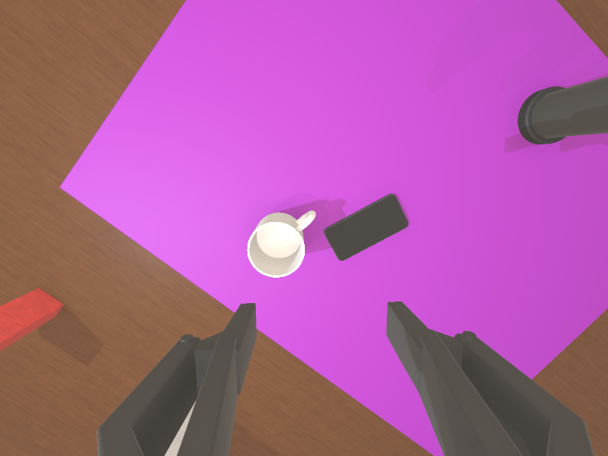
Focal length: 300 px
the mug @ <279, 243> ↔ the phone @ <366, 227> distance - 0.16 m
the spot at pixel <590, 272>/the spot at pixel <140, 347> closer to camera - the spot at pixel <590, 272>
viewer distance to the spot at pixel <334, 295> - 0.57 m
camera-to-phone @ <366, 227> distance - 0.53 m
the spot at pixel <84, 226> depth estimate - 1.47 m
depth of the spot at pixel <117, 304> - 1.56 m
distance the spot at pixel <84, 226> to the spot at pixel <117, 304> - 0.43 m
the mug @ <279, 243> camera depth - 0.54 m
